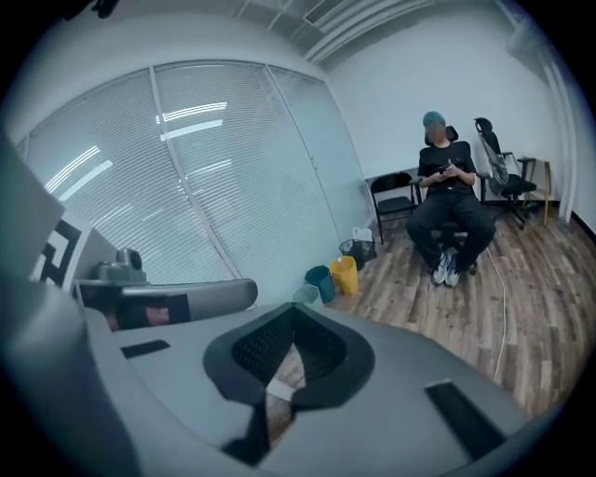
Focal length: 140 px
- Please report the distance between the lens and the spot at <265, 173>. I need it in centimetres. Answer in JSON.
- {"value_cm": 94.8}
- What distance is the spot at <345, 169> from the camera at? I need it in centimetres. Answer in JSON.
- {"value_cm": 156.0}
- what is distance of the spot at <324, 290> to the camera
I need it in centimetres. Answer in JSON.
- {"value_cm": 105.4}
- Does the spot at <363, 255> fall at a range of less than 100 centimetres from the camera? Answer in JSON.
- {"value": false}
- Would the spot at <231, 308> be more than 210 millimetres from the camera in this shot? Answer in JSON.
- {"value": false}
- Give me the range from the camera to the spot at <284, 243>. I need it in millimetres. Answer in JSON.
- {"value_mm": 1062}
